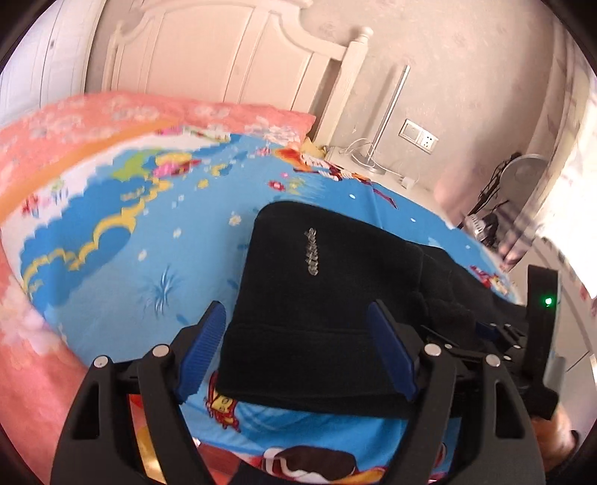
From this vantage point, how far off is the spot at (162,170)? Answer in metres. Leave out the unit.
0.332
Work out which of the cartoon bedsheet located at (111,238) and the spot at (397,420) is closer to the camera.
spot at (397,420)
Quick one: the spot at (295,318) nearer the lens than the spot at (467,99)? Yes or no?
yes
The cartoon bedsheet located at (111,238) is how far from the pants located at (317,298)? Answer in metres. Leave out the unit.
0.231
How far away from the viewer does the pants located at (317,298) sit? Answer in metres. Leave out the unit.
0.175
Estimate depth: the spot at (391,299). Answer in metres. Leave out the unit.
0.210
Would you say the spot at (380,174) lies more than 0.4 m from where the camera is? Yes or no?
yes
